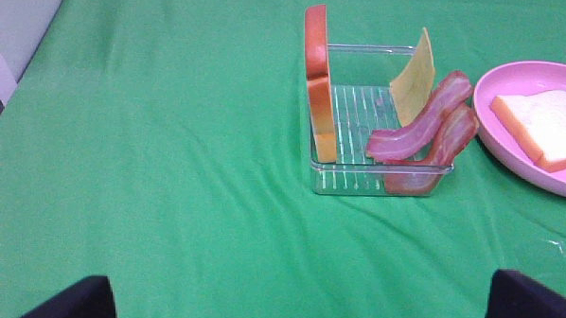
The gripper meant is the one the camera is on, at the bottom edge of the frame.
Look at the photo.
gripper centering move for the green cloth at pixel (280, 307) (centimetres):
1 to the left / 16 down
depth at the green cloth at pixel (280, 307) (centimetres):
38
